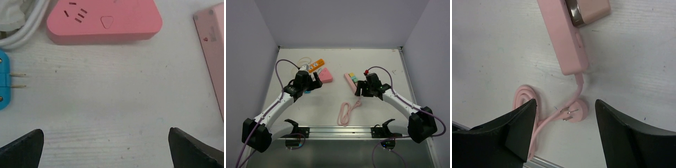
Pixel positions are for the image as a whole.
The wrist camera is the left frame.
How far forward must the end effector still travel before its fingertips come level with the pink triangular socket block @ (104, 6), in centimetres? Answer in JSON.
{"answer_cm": 15.1}
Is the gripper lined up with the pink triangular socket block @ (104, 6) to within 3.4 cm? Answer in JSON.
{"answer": true}
